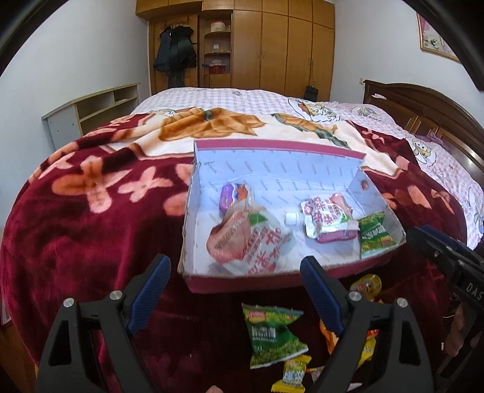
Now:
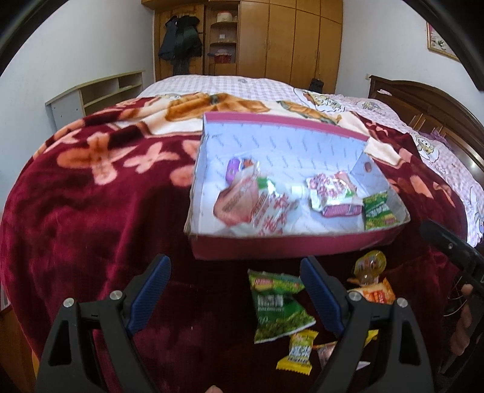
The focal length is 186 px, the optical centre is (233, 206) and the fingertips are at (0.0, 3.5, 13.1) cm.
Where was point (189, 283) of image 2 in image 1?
[186, 315]
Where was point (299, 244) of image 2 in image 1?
[292, 278]
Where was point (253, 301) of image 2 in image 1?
[248, 331]
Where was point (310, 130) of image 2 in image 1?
[304, 152]
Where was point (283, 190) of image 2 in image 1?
[276, 224]
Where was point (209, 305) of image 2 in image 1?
[206, 335]
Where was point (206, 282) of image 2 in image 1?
[202, 314]
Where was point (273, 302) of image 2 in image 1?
[266, 333]
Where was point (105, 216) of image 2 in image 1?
[101, 249]
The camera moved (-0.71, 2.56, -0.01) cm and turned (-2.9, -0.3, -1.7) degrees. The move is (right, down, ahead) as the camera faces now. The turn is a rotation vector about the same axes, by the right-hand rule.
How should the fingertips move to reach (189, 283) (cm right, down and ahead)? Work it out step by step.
Same point in image 1: (186, 315)
Lens distortion: too large to triangulate
Depth ≈ 16.5 cm
Right of the camera ≈ -4.3 cm
Down from the camera ≈ 7.5 cm
Offset = (right, down, depth) - fingertips = (-4.3, 7.5, 16.5) - (0.0, 3.5, 13.1) = (-4.3, 4.0, 3.4) cm
Would closing now pinch that exact spot? no
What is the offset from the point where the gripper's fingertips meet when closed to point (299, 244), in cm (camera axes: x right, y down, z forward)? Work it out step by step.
Same point in image 1: (292, 278)
Lens distortion: too large to triangulate
Depth ≈ 16.1 cm
Right of the camera ≈ 6.1 cm
Down from the camera ≈ 3.5 cm
Offset = (right, down, depth) - fingertips = (6.1, 3.5, 16.1) - (0.0, 3.5, 13.1) = (6.1, 0.0, 3.0) cm
Would closing now pinch that exact spot? no
